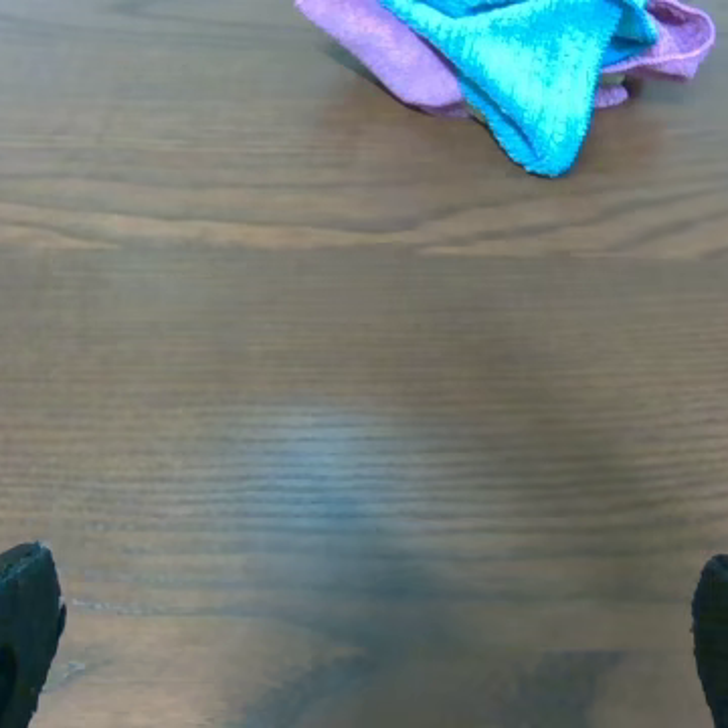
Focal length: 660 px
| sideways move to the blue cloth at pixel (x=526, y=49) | 8cm to the right |
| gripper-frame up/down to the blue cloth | 8cm up |
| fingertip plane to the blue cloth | 29cm |
